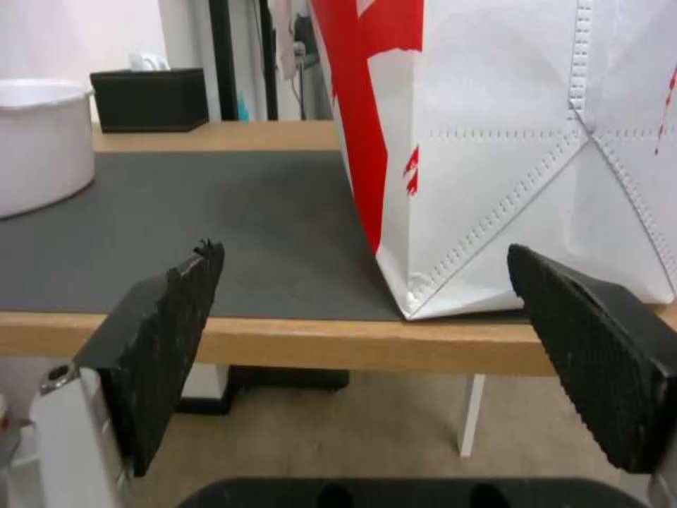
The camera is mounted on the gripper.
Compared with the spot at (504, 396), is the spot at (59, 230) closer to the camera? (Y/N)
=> Y
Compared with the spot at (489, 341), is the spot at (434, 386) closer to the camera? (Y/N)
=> N
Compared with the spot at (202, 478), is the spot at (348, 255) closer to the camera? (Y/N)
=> Y
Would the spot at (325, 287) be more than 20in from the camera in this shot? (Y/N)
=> N
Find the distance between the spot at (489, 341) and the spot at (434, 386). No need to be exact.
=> 42in
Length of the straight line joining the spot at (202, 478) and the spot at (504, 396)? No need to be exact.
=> 41in
